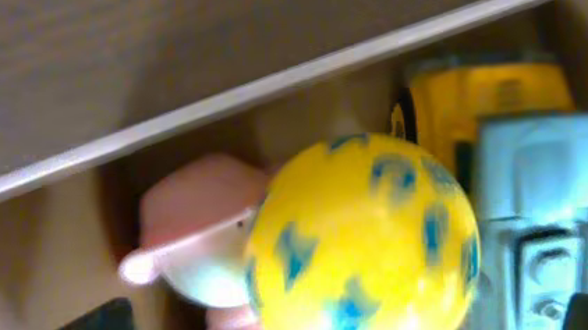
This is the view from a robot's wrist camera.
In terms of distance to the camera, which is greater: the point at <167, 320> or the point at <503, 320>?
the point at <167, 320>

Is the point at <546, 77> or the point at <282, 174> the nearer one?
the point at <282, 174>

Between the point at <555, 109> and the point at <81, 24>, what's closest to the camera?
the point at <555, 109>

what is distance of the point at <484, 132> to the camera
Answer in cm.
about 12.3 cm

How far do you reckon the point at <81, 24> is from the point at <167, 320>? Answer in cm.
about 11.8 cm

